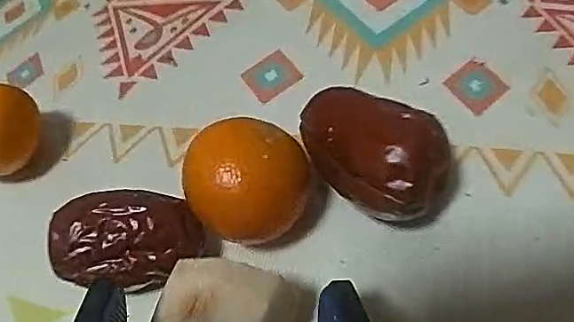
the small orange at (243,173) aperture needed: 3.3 centimeters.
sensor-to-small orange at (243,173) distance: 13.3 centimeters.
